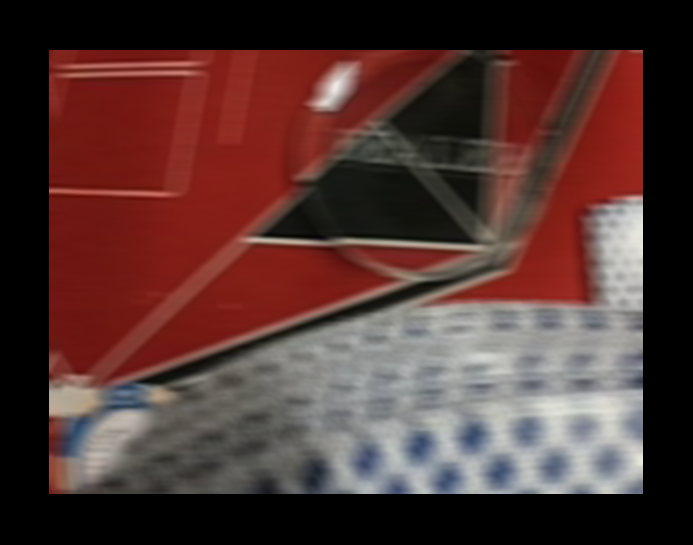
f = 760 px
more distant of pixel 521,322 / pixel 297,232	pixel 297,232
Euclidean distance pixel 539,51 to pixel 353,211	63 mm
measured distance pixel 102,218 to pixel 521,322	158 mm
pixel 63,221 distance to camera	198 mm
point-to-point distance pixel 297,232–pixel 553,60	78 mm
